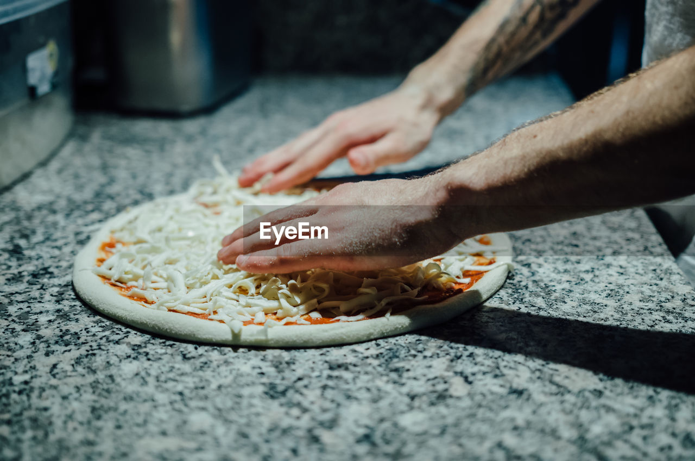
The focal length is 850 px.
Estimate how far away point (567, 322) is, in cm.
63.3
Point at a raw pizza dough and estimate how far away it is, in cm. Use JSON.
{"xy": [275, 332], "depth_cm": 60.1}
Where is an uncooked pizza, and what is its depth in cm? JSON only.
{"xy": [264, 309], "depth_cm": 63.1}
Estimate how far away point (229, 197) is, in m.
0.835
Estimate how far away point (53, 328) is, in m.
0.633
